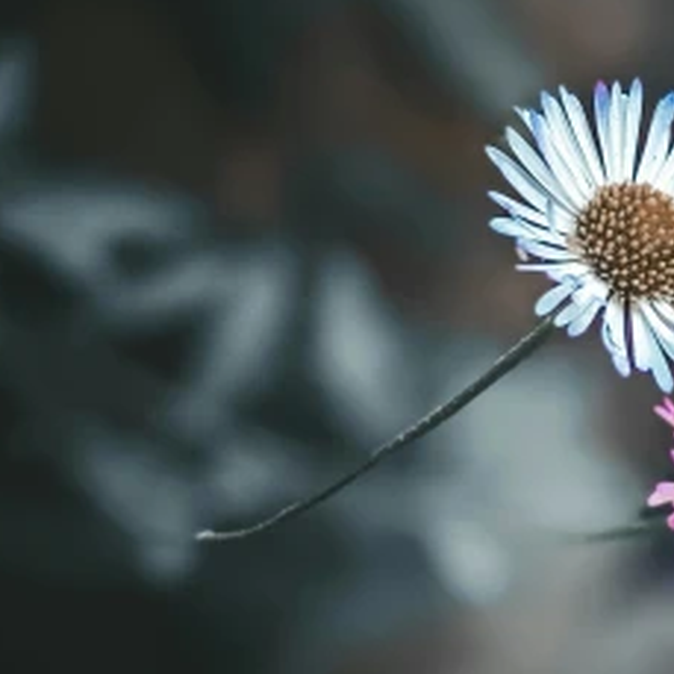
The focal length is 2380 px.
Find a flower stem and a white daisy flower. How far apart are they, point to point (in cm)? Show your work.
Flower stem: pixel (395, 440), depth ≈ 13.2 cm
White daisy flower: pixel (648, 236), depth ≈ 15.1 cm
Offset in the image plane ≈ 1.8 cm
Depth offset = 15.1 − 13.2 = 1.9 cm
Distance = √(offset in the image plane² + depth offset²) = √(1.8² + 1.9²) = 2.6 cm
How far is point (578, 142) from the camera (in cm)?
15.3
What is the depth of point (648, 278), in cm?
14.9
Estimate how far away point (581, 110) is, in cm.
15.4
